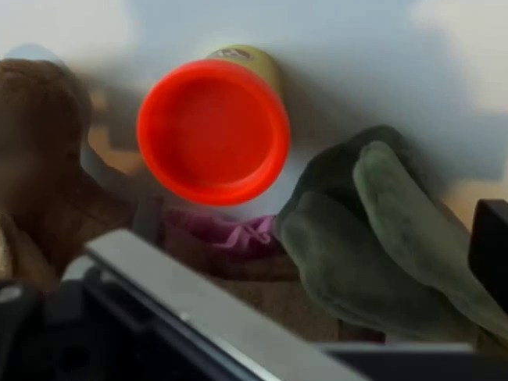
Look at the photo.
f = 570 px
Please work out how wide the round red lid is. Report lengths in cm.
5.2 centimetres

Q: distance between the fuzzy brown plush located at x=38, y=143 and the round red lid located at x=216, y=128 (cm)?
7.5 centimetres

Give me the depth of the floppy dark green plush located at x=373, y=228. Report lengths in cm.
17.7 centimetres

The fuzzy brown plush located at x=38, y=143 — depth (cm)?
22.3 centimetres

